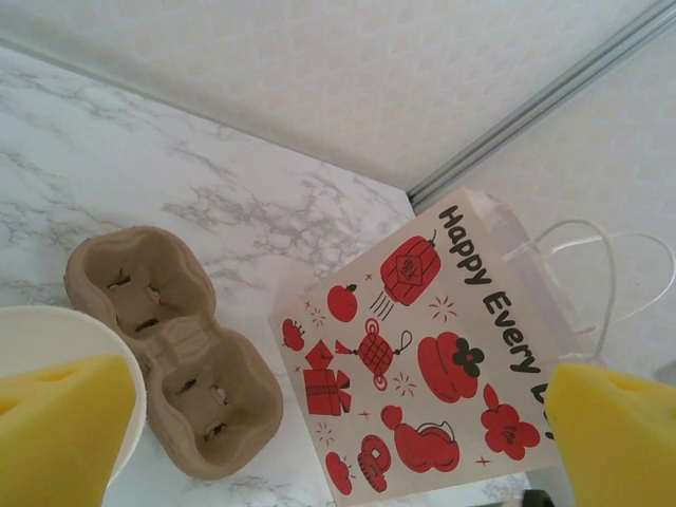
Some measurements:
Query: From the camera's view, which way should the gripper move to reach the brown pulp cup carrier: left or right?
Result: left
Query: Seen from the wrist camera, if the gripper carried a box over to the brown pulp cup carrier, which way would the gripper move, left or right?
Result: left
